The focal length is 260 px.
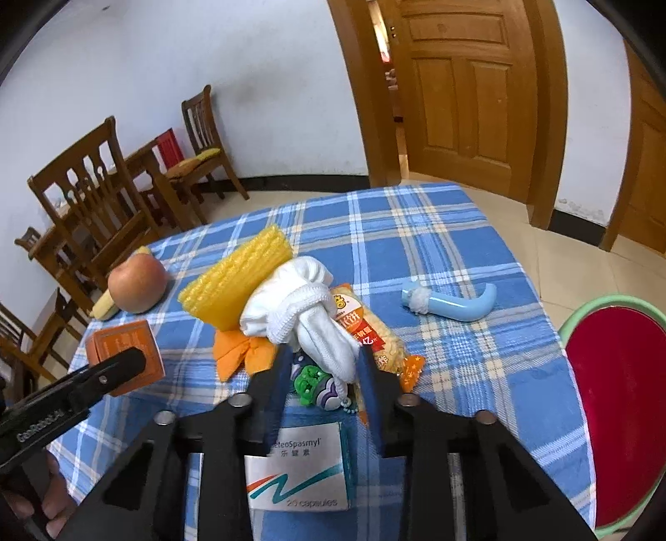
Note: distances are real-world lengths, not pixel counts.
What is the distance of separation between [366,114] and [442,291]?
46.04 inches

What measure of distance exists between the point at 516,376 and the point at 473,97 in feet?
4.588

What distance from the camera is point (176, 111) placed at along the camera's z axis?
143.7cm

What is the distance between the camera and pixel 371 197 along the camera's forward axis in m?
0.302

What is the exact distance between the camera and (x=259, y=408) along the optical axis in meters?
0.076

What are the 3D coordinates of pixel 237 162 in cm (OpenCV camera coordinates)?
(-67.0, -90.7, 167.7)

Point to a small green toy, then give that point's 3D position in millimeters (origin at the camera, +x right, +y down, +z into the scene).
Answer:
[310,383], at (-10, 58, 143)

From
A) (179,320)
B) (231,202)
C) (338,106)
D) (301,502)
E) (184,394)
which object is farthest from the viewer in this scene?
(231,202)

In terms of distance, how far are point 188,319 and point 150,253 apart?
0.181 m

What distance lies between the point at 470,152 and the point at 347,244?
1.354 metres

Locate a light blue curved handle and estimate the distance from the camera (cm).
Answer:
[454, 304], 15.9 cm

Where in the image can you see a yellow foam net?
[237, 279]

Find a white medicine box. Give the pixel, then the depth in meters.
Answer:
[300,470], 0.105 meters

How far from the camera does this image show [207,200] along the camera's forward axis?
2.008 metres

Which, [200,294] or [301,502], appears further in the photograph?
[200,294]

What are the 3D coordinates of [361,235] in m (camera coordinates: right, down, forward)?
(0.035, -0.049, 0.254)

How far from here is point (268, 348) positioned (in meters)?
0.161

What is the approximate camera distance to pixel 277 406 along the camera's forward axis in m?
0.083

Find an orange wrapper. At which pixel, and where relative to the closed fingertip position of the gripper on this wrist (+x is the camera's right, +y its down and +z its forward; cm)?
(242,354), offset (-6.2, 1.3, 4.3)

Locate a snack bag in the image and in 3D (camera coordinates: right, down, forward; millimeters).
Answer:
(366, 329), at (24, 27, 156)

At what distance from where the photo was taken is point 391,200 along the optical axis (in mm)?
291

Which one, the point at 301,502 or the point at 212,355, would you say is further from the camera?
the point at 212,355

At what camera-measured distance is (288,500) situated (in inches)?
3.71
